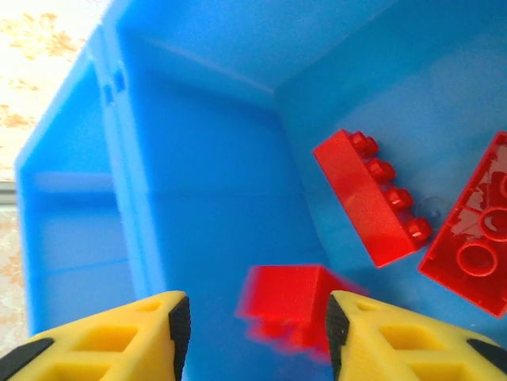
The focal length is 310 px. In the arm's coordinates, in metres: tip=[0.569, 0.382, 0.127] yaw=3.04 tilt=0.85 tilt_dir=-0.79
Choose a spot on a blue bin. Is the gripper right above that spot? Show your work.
Blue bin: at (169, 174)
Spot straight below the gripper: (298, 289)
Offset right in the picture: about -0.045 m
Offset up in the picture: about 0.043 m
Picture right, in the arm's axes = (cos(yaw), sin(yaw)) = (cos(3.04), sin(3.04)) = (-0.995, 0.101)
Picture up, in the arm's axes = (-sin(yaw), cos(yaw)) = (-0.101, -0.995)
Move = offset right * picture right + offset up * picture up = -0.045 * (-0.995, 0.101) + 0.043 * (-0.101, -0.995) = (0.040, -0.047) m
Target = tip + move = (0.569, 0.382) + (0.040, -0.047) = (0.609, 0.335) m
Distance to move = sqrt(0.040^2 + (-0.047)^2) = 0.062 m
Lined up (within 0.02 m)? 0.062 >= 0.02, so no
